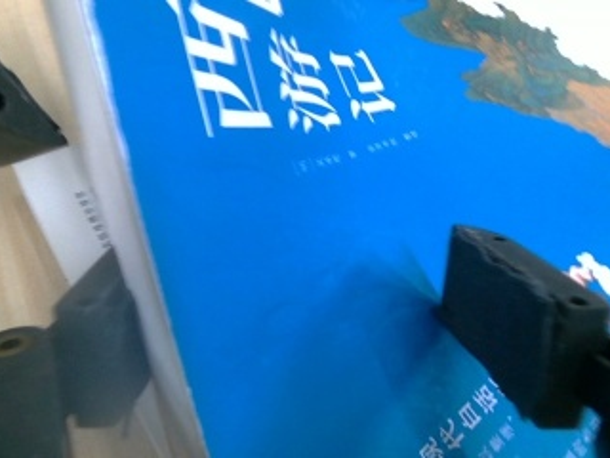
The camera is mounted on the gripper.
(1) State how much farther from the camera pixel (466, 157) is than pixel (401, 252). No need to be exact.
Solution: Pixel (466, 157) is farther by 5 centimetres.
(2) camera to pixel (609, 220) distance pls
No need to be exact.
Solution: Pixel (609, 220) sits about 18 centimetres away.
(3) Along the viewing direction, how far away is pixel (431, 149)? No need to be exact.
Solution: 17 centimetres.
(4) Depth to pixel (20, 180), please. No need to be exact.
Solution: That's 12 centimetres.
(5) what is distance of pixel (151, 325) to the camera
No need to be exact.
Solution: Looks like 8 centimetres.
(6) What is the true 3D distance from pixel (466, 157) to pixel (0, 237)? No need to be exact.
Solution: It comes to 17 centimetres.
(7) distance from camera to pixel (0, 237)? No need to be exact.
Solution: It's about 11 centimetres away.
